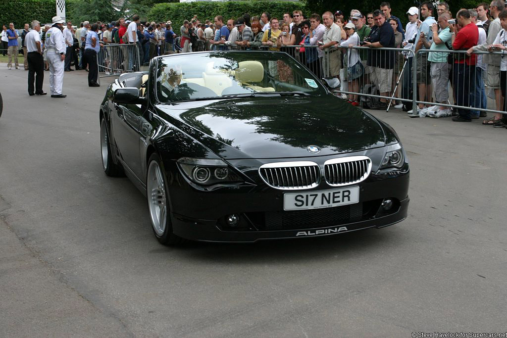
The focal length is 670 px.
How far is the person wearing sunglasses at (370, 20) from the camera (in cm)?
1446.1
